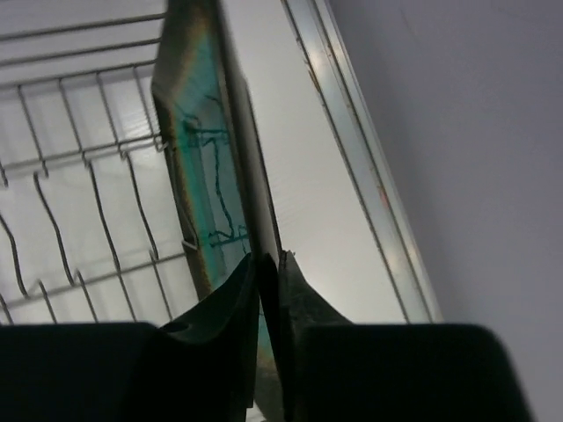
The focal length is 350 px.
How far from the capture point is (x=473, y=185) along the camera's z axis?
0.30 metres

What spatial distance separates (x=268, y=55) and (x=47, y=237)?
269mm

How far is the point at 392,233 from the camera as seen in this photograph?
15.78 inches

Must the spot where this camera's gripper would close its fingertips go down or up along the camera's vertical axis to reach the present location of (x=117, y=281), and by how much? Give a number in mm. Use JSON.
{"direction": "down", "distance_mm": 45}

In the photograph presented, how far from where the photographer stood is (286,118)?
0.36 m

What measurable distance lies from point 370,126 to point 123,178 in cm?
26.3

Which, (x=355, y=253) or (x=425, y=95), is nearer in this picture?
(x=425, y=95)

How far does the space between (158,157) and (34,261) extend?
143 mm

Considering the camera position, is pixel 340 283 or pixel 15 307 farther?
pixel 340 283

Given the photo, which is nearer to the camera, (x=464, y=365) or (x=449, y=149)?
(x=464, y=365)

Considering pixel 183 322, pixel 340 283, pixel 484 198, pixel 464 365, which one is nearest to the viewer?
pixel 464 365

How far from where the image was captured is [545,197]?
23.8 cm

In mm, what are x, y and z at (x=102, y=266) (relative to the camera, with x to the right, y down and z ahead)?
(-168, 49, 320)

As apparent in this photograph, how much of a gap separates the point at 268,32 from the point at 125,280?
278 millimetres

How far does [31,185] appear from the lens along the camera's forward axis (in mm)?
302

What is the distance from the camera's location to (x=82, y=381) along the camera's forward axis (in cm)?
3.0

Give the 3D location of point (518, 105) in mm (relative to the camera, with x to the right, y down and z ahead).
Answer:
(154, -70, 225)

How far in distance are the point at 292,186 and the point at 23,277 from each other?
261 millimetres

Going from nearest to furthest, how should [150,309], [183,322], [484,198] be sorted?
[183,322] → [484,198] → [150,309]

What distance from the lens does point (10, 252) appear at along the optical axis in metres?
0.30

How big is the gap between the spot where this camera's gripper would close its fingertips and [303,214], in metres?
0.22

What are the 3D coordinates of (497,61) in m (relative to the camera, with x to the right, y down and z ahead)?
(0.139, -0.099, 0.223)

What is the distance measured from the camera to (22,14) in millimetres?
293

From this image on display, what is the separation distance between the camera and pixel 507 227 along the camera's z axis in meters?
0.28

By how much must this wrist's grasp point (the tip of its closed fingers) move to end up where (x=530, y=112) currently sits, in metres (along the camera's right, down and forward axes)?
(0.163, -0.084, 0.070)

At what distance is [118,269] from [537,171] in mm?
349

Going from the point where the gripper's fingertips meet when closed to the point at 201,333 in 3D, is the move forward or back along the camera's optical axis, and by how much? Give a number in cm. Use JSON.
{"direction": "back", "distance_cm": 8.3}
